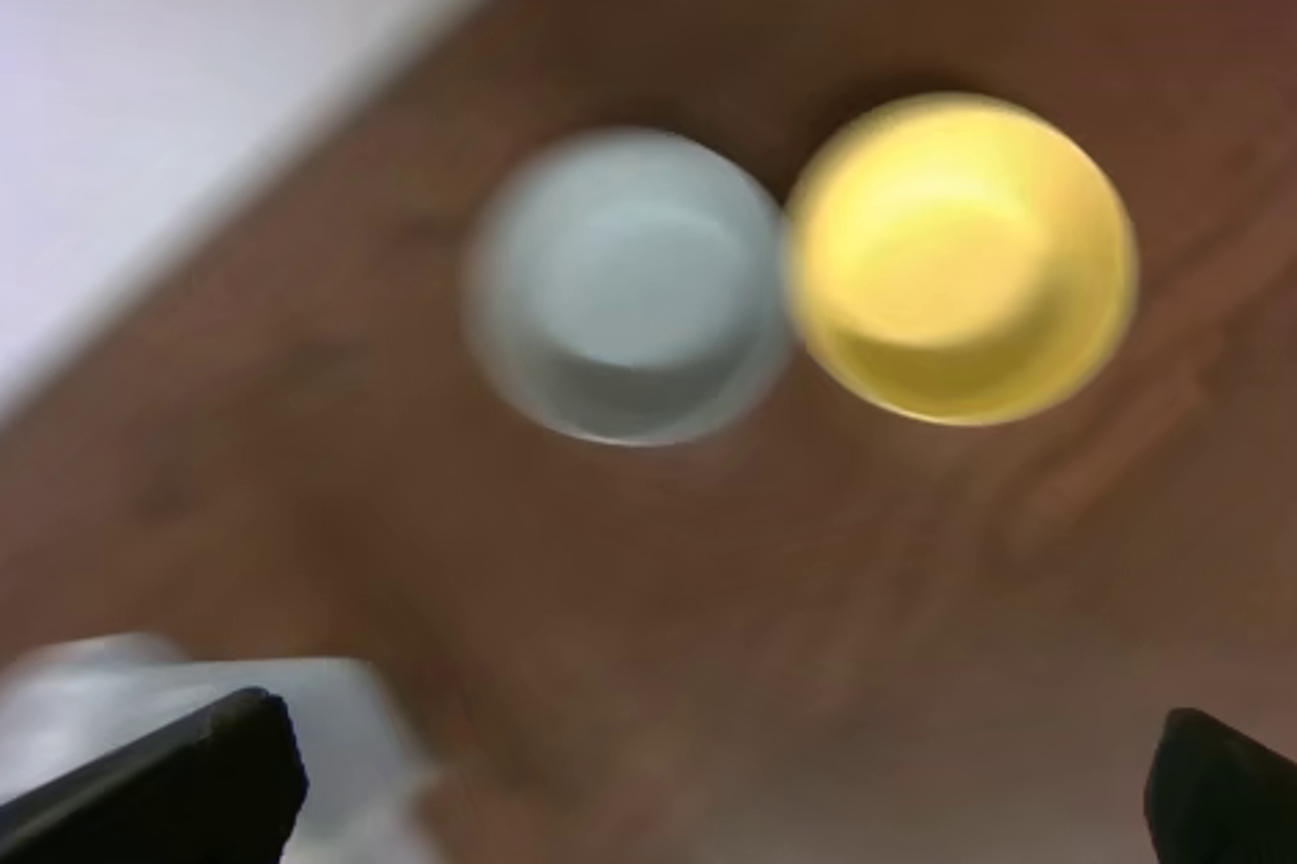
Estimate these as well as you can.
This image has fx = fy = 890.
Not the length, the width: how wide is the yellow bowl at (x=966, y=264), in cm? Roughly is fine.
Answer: 13 cm.
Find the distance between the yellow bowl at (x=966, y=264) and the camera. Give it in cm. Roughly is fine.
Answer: 35 cm.
